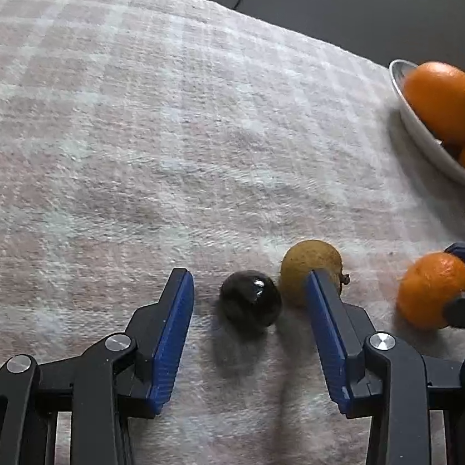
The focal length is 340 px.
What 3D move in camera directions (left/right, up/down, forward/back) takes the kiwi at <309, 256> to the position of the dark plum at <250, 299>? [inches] left 0.9 inches, down 0.5 inches and back 0.7 inches
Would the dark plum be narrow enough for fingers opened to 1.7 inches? yes
